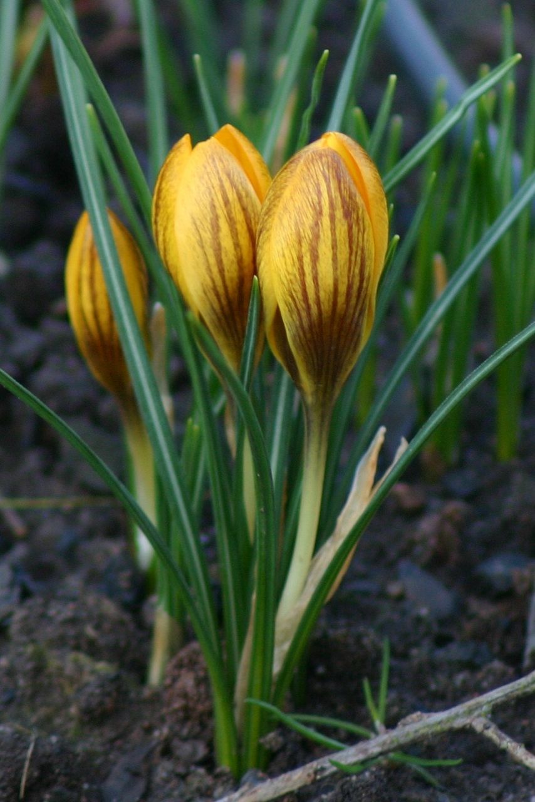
the narrow grass-like leaf located at (146, 391) depth value: 0.20 meters
the crocus bud in background located at (111, 348) → the point at (81, 475) length: 0.06 meters
the point at (480, 179) vs the yellow crocus flower located at (321, 297) depth delta: 0.06 meters
the point at (81, 475) or the crocus bud in background located at (111, 348) in front: the crocus bud in background located at (111, 348)
the point at (235, 248) camera depth: 0.18 meters
measured distance the yellow crocus flower located at (321, 297) to the narrow grass-like leaf located at (146, 391): 0.03 meters
